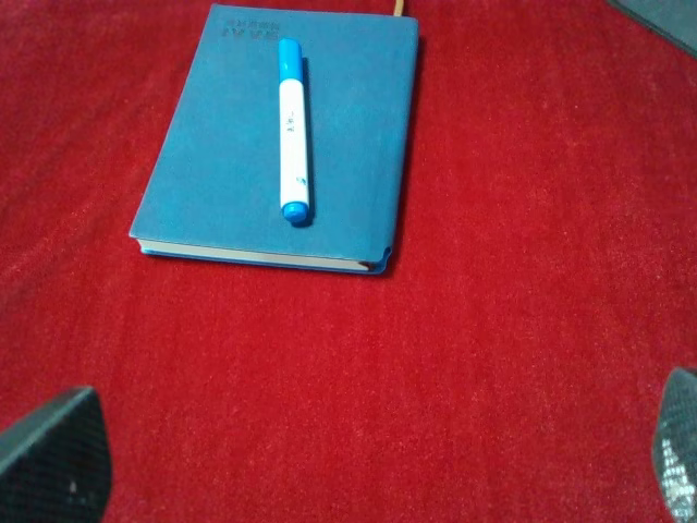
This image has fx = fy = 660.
<question>Give me the range from the camera to the spot at pixel (259, 305). Answer in m.</question>
<answer>0.374 m</answer>
<question>Check: the spot at pixel (293, 196) nearer than 0.71 m to camera? Return a boolean.</question>
<answer>true</answer>
<question>How far into the scene is the spot at pixel (215, 464), counting from the camera? Answer in m.</question>
<answer>0.329 m</answer>
<question>distance camera the spot at pixel (2, 80)
Answer in m.</question>
<answer>0.474 m</answer>
<question>Can you tell how far the spot at pixel (333, 340) is from the camera? Answer in m.</question>
<answer>0.361 m</answer>
<question>Could you estimate how far the spot at pixel (464, 136) is from the camera? Answer in m.</question>
<answer>0.435 m</answer>
<question>What's the camera depth reading for the spot at pixel (525, 167)? Answer in m.</question>
<answer>0.420 m</answer>
